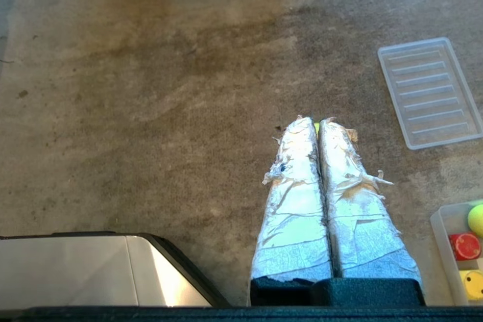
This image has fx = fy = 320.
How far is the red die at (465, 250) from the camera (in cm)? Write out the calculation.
Physical size ≈ 5.1 cm
Endpoints: (464, 233), (467, 260)
Size in pixels = √((467 − 464)² + (260 − 233)²) = 27 px
Distance from the camera = focal length × physical size / size in pixels = 320 × 5.1 / 27 = 60.4 cm
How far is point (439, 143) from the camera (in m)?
0.728
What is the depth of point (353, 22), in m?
0.840
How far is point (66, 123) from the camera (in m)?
0.791
